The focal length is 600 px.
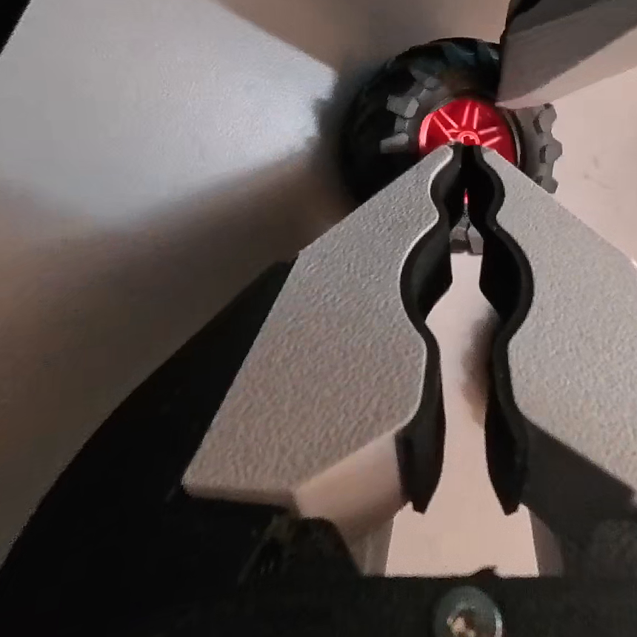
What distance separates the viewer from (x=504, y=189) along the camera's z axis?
0.11 metres

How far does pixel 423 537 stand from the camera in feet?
0.63

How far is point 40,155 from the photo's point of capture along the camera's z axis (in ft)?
0.45

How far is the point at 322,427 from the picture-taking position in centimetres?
7.6

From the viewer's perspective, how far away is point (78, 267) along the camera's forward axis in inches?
5.71

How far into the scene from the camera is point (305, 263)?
0.326 ft

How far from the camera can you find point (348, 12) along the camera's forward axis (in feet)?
0.48

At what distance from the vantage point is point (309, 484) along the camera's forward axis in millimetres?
70
